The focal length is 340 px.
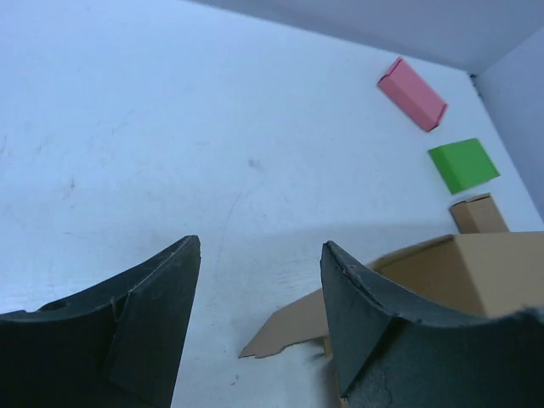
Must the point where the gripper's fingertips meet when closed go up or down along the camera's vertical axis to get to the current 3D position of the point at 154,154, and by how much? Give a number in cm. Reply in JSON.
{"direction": "up", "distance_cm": 7.4}

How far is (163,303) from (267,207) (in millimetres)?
288

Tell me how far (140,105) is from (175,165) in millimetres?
80

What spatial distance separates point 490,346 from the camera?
39mm

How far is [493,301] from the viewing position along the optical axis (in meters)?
0.208

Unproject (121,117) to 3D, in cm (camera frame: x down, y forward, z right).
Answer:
(-9.5, 35.2, -15.8)

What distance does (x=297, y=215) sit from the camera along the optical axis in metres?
0.403

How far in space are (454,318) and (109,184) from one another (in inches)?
12.62

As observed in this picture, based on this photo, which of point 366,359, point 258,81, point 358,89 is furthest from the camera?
point 358,89

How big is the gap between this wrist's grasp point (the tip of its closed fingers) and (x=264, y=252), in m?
0.217

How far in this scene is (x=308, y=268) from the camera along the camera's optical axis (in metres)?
0.381

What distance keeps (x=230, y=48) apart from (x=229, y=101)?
94 mm

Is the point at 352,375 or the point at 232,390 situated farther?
the point at 232,390

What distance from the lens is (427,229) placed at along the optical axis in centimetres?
49.8

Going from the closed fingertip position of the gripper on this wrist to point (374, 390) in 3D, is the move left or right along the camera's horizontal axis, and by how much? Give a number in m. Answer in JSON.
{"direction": "right", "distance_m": 0.028}

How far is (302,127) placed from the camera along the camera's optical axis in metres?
0.465

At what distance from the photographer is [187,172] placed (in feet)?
1.184

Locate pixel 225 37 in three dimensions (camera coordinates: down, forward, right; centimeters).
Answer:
(-23.9, 46.8, -6.3)

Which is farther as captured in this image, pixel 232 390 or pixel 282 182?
pixel 282 182

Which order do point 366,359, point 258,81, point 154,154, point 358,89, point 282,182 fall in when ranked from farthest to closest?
point 358,89, point 258,81, point 282,182, point 154,154, point 366,359

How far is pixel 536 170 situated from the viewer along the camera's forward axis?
0.717 metres

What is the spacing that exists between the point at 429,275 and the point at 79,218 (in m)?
0.291

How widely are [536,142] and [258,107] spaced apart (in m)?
0.653

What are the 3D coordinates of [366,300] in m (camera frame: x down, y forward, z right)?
(0.022, 0.081, 0.023)

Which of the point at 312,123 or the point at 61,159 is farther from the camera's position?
the point at 312,123

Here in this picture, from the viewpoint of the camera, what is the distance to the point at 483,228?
517 millimetres

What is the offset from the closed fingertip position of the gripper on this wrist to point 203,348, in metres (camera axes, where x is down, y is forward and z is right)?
(0.109, 0.150, -0.055)
